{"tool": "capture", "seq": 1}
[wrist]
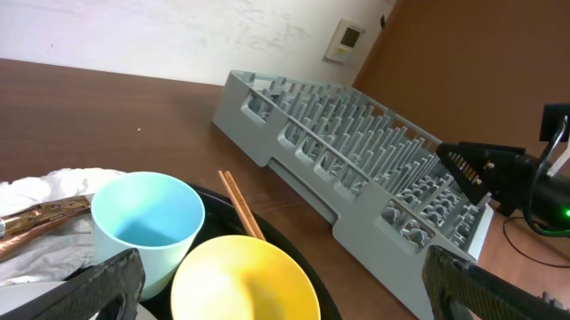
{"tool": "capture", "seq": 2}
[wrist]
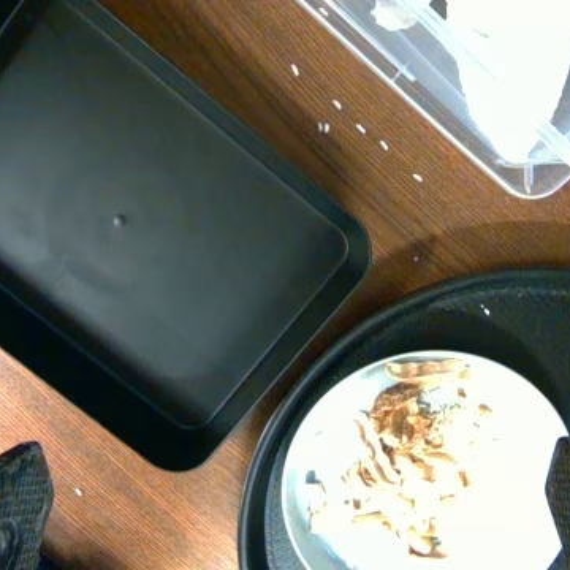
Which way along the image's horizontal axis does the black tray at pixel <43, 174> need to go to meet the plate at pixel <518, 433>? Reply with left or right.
right
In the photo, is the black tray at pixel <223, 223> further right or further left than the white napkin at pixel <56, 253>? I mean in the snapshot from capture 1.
right
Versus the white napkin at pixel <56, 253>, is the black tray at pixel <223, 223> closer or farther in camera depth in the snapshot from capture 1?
farther
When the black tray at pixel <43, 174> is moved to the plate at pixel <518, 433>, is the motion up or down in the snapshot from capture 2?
down
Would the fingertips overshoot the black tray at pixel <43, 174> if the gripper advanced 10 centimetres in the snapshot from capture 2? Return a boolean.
False
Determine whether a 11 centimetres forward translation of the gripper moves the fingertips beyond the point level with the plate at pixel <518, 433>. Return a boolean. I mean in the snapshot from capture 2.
False
